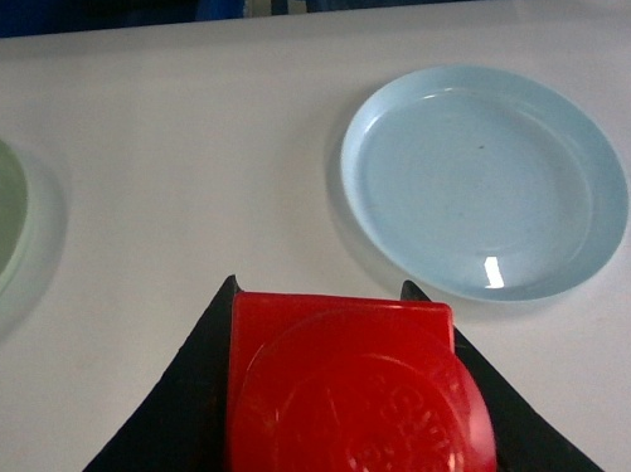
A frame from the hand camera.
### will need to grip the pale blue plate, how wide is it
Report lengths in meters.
0.184 m

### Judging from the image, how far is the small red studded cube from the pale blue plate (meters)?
0.320 m

